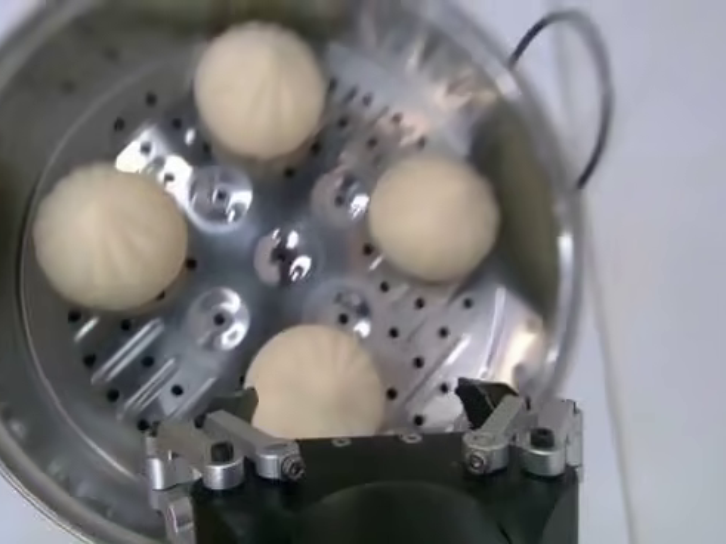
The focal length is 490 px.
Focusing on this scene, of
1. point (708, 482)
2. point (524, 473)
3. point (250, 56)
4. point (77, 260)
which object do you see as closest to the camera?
point (524, 473)

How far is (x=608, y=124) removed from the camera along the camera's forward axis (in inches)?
21.04

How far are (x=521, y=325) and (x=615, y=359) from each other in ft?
0.96

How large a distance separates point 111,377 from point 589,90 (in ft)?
1.78

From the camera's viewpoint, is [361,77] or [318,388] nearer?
[318,388]

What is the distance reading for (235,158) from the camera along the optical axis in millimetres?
287

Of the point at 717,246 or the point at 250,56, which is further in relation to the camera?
the point at 717,246

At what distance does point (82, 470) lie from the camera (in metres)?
0.21

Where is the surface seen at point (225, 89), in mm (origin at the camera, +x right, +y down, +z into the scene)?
(-70, -93, 245)

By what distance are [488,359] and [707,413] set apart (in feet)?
1.24

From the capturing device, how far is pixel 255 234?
0.930 feet

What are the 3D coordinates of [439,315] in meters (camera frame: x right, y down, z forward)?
(0.045, 0.026, 0.292)

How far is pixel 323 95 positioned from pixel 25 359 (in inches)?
8.24

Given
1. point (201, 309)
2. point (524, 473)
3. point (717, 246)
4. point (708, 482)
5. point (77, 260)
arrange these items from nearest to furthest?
1. point (524, 473)
2. point (77, 260)
3. point (201, 309)
4. point (708, 482)
5. point (717, 246)

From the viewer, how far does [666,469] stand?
49.0 cm

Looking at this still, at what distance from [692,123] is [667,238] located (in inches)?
5.64

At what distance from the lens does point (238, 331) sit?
273mm

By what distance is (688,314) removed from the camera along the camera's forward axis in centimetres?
53.3

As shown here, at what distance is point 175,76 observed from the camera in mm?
283

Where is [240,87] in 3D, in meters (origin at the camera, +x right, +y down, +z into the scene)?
(-0.062, -0.093, 0.243)

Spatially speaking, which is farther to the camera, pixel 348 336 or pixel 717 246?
pixel 717 246

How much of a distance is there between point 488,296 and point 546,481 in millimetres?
155

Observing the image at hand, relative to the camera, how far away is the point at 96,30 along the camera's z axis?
23.2cm
